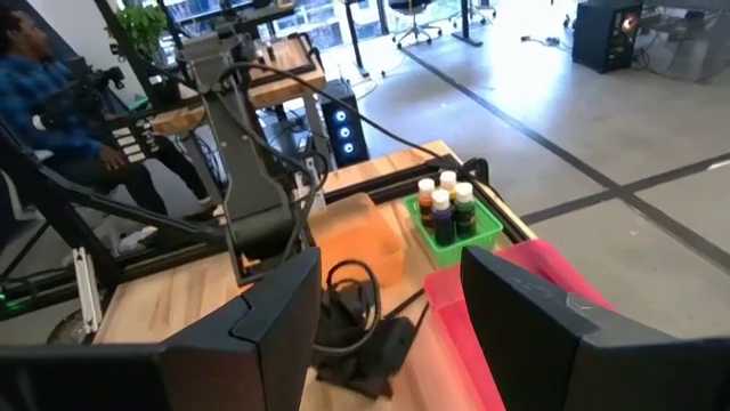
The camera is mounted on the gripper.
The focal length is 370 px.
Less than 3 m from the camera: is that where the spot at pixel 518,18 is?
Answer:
no
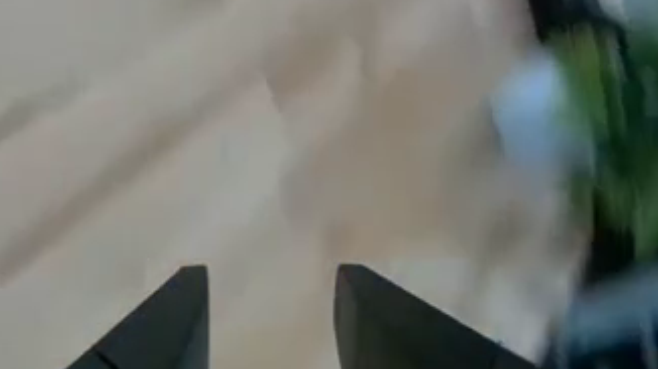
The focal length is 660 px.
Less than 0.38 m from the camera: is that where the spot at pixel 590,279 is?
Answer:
no
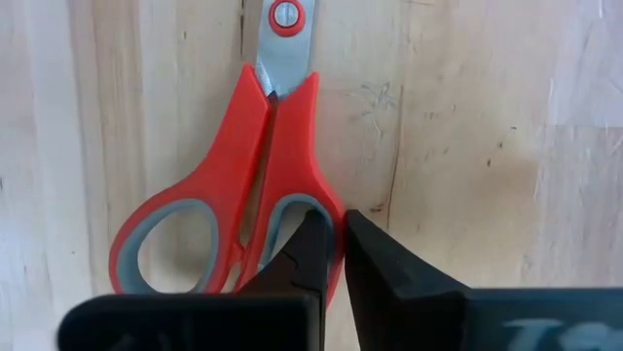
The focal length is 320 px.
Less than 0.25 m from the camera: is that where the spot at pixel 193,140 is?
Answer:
yes
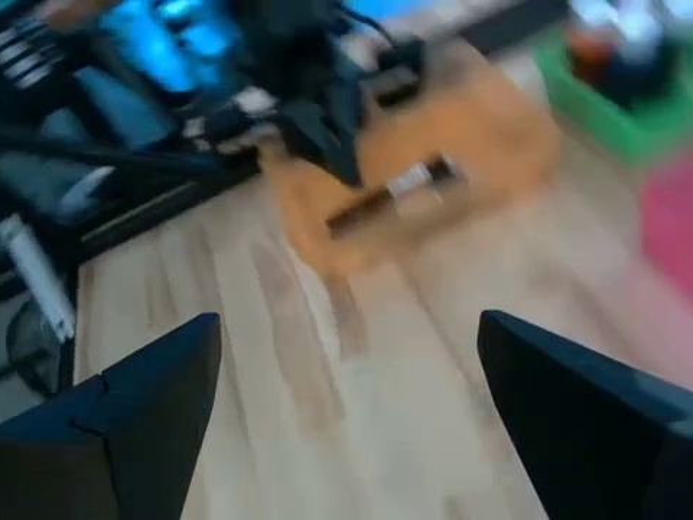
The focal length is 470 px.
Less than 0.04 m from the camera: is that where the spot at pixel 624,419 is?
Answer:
no
